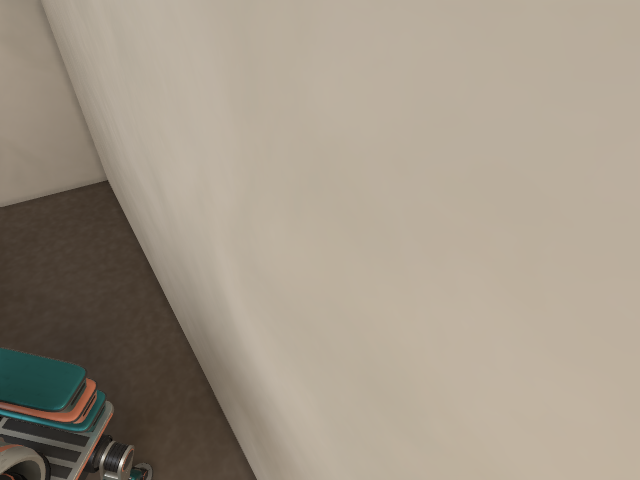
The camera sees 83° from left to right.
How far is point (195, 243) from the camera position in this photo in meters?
0.806

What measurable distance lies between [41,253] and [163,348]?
1.046m

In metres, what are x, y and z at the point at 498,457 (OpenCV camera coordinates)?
(0.114, 0.139, 0.233)

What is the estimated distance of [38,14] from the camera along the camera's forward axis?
6.280 feet

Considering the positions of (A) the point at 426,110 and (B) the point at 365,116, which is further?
(B) the point at 365,116

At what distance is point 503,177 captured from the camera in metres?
0.162

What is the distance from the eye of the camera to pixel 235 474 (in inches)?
61.84

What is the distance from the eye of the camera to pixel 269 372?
667mm

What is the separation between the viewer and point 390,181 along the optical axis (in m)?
0.223

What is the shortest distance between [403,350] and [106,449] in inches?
50.42

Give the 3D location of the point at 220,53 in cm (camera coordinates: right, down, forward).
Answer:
(-9.7, -18.2, 35.5)

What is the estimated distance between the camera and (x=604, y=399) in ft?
0.528

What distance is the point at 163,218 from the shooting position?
1073mm

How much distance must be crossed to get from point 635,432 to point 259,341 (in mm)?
555

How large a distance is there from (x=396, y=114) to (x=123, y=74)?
808mm

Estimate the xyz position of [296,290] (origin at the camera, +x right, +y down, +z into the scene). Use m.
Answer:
(-0.027, 0.057, 0.414)

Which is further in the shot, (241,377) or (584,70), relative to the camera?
(241,377)

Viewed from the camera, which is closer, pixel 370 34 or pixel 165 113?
pixel 370 34

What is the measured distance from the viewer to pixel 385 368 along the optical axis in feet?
1.020

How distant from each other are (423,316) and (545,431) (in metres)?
0.087

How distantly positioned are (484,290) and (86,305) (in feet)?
7.593

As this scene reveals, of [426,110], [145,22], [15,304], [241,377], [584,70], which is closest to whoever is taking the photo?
[584,70]

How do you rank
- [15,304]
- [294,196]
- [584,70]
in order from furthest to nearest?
1. [15,304]
2. [294,196]
3. [584,70]
